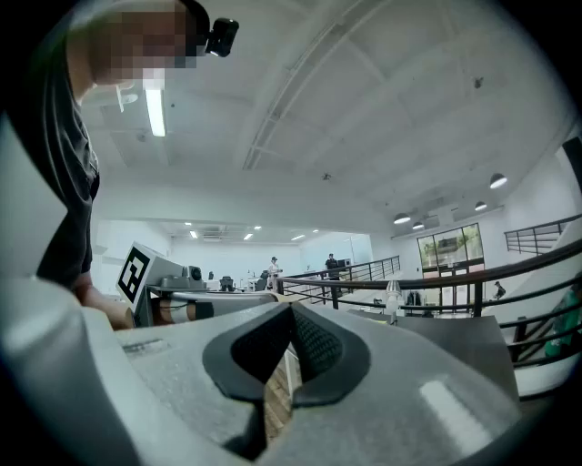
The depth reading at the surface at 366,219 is 4.4 m.
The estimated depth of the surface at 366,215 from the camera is 4.5 m.
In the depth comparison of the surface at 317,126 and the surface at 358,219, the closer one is the surface at 317,126.
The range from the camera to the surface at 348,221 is 4.0 m.
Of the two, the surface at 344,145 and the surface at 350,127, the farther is the surface at 344,145.
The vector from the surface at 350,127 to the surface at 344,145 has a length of 0.5 m.
